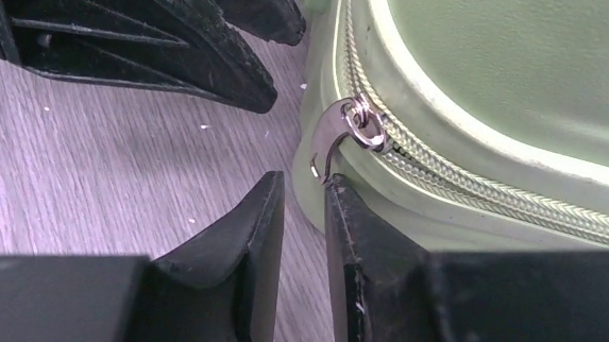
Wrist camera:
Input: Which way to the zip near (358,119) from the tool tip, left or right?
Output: Right.
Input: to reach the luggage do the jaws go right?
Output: Yes.
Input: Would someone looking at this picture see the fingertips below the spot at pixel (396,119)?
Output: Yes.
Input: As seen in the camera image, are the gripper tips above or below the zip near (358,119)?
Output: Below.
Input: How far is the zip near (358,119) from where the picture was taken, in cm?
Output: Roughly 11.1 centimeters.
